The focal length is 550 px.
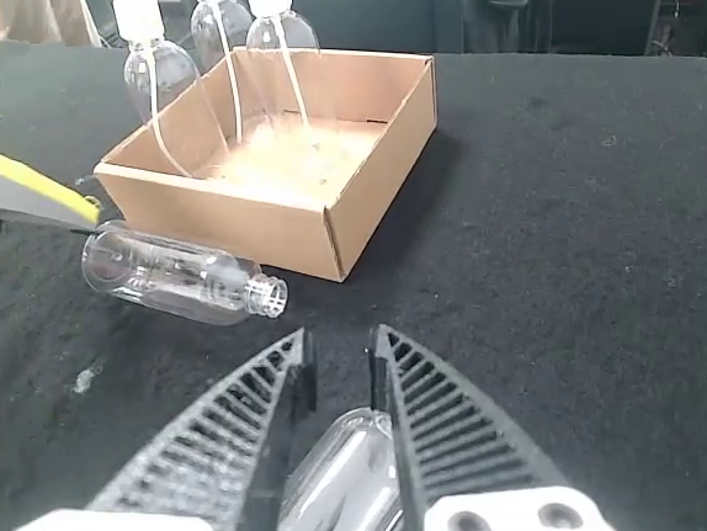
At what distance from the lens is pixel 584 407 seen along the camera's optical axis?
0.21 meters

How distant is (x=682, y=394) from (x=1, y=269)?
360 millimetres

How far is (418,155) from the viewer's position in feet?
1.09

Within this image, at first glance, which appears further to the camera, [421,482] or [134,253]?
[134,253]

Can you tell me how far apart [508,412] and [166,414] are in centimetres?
14.5

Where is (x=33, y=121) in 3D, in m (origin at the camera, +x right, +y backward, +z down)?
(-0.261, -0.463, -0.118)

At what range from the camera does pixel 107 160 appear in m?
0.30

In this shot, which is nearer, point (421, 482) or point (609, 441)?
point (421, 482)

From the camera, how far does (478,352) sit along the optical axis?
0.777 feet

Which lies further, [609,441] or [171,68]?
[171,68]

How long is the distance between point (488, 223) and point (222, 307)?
0.462ft

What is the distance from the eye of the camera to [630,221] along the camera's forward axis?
0.27m

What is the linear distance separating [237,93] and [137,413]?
0.711 feet

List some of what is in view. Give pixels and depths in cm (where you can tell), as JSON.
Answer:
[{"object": "cardboard box", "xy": [276, 232], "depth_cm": 27.2}, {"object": "topless clear bottle", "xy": [170, 270]}]

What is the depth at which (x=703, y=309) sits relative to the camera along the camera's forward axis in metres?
0.23

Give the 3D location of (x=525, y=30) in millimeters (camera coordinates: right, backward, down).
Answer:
(253, -811, -346)

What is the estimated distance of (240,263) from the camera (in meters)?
0.27

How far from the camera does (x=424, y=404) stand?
113mm
